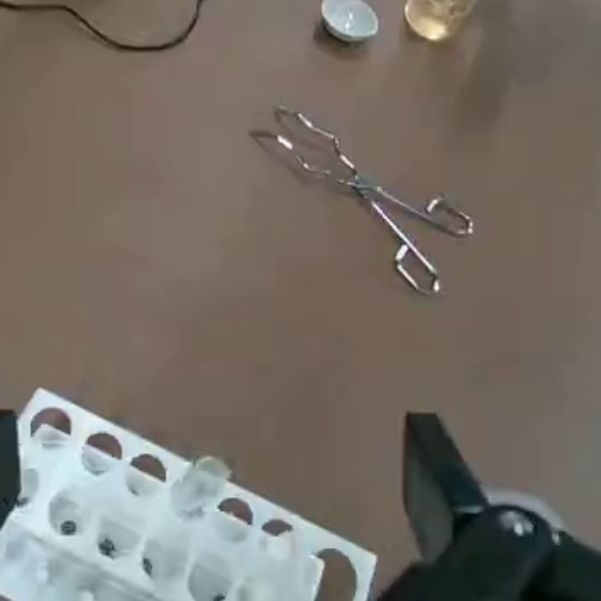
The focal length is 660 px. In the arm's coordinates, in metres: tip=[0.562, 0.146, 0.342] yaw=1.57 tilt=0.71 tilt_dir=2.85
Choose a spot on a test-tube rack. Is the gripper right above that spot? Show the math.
Test-tube rack: at (95, 534)
Spot straight below the gripper: (137, 527)
Gap right in the image: about -0.022 m
Gap up in the image: about -0.004 m
Image right, in the arm's axes = (cos(yaw), sin(yaw)) = (cos(1.57), sin(1.57)) = (0.001, 1.000)
Image up, in the arm's axes = (-sin(yaw), cos(yaw)) = (-1.000, 0.001)
Move = gap right * image right + gap up * image up = -0.022 * (0.001, 1.000) + (-0.004) * (-1.000, 0.001) = (0.004, -0.022) m
Target = tip + move = (0.562, 0.146) + (0.004, -0.022) = (0.566, 0.124) m
Distance to move = sqrt(0.004^2 + (-0.022)^2) = 0.022 m
Lined up (within 0.02 m)? 0.022 >= 0.02, so no
